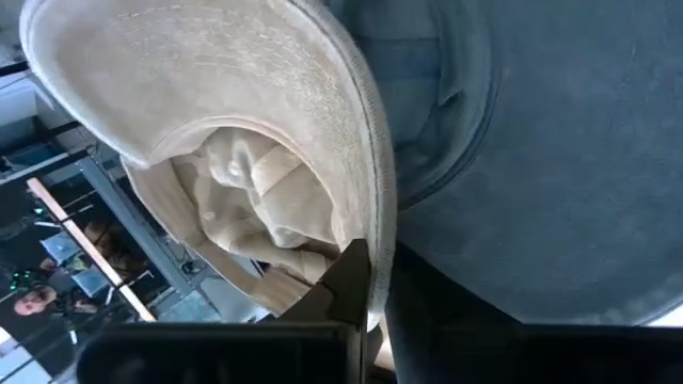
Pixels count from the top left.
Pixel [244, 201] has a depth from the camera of 0.2 m.
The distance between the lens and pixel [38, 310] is 2.8 m.
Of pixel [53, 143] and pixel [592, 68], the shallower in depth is pixel [592, 68].
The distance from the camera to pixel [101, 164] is 2.7 m.
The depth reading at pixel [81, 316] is 2.9 m.
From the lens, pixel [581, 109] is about 0.1 m away.
